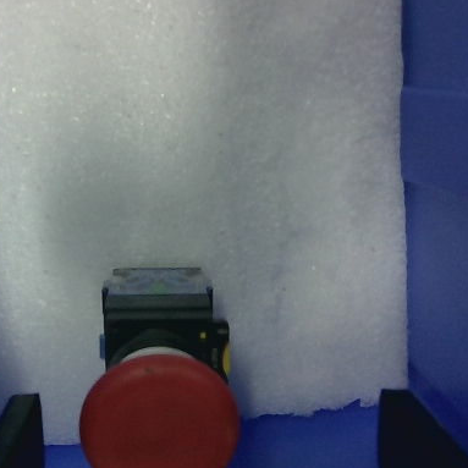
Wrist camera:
what sideways move puts the gripper in line with the red cap? Left: 0.013 m
